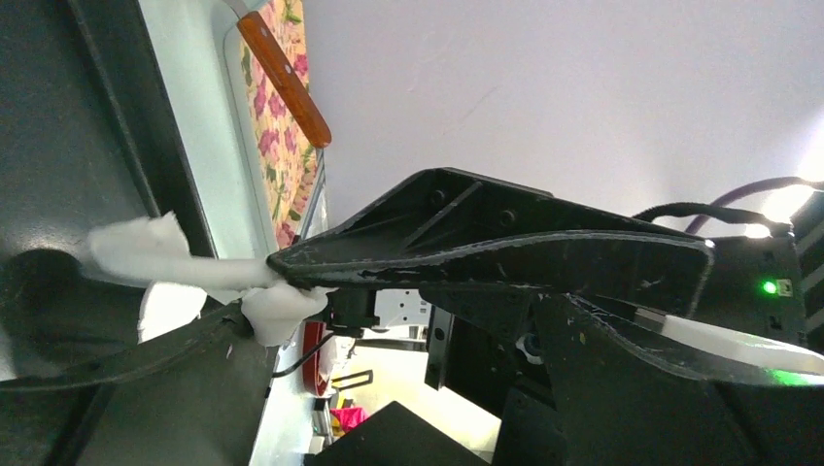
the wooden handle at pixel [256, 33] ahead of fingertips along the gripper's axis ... 234 mm
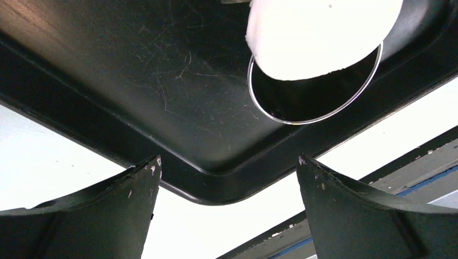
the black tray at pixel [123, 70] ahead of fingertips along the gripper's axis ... 36 mm
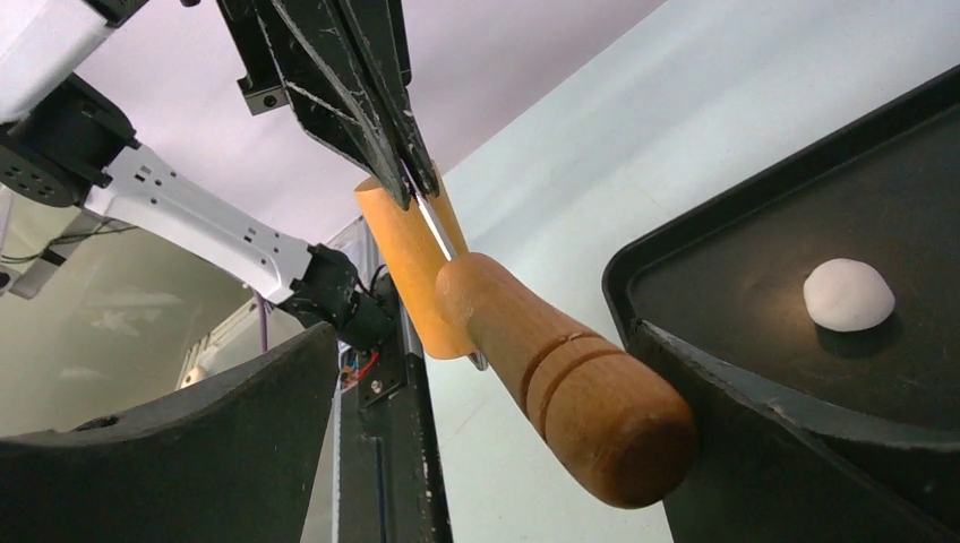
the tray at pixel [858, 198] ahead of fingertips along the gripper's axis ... 197 mm
